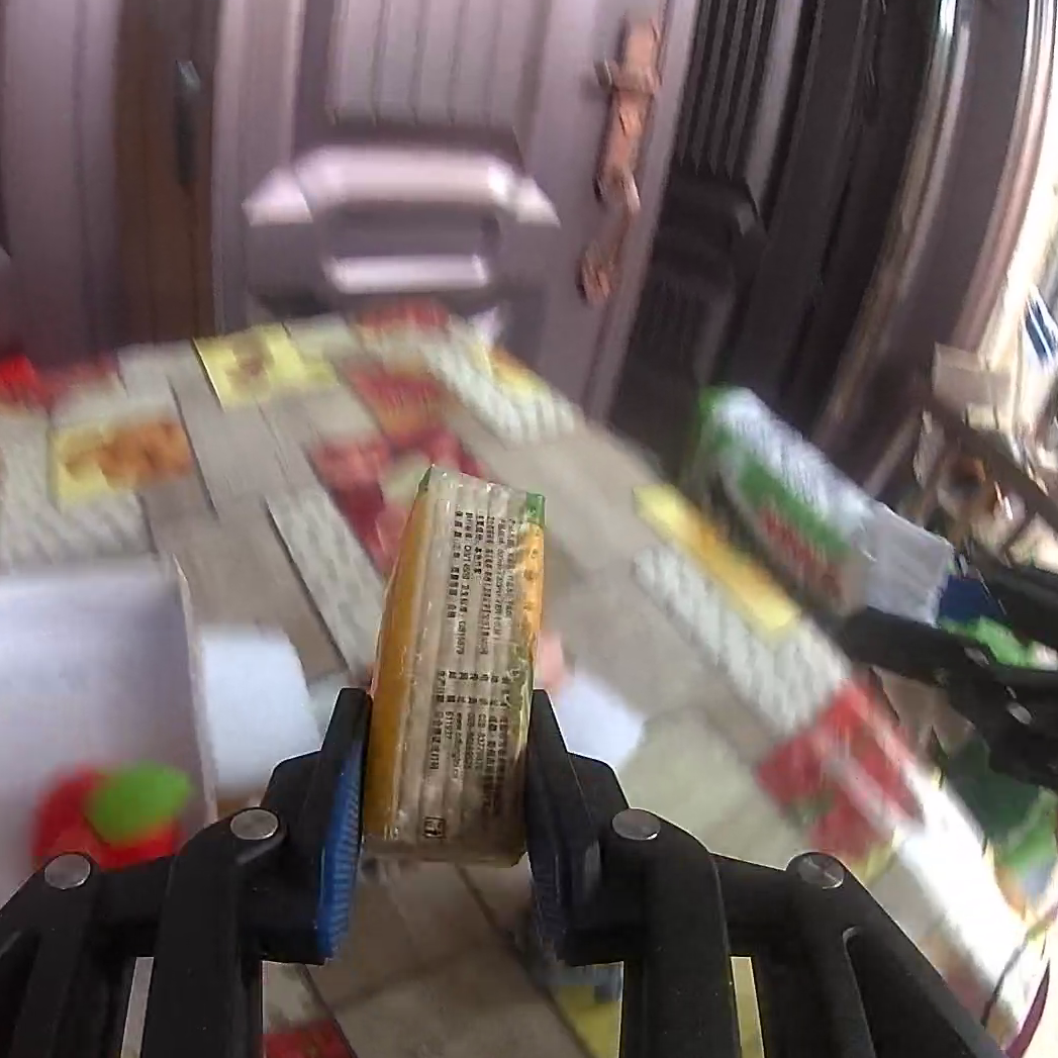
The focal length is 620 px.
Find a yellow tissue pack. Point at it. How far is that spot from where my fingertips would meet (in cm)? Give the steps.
Where the fingertips would meet: at (436, 725), depth ≈ 13.1 cm
Yellow tissue pack: at (455, 666), depth ≈ 10.6 cm
Ahead = object depth - fingertip depth = 10.6 - 13.1 = -2.5 cm
Right of the fingertips ≈ 0.3 cm
Down from the fingertips ≈ -1.7 cm
Distance = √(ahead² + right² + down²) = √((-2.5)² + 0.3² + (-1.7)²) = 3.0 cm
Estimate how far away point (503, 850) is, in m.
0.097
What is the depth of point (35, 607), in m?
0.303
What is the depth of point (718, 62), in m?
1.203
